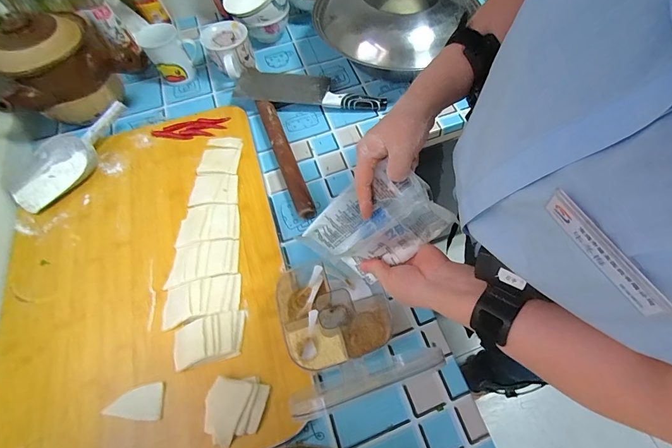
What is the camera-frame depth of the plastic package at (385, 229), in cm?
40.3
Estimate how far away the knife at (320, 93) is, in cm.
72.2
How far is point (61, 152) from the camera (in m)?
0.597
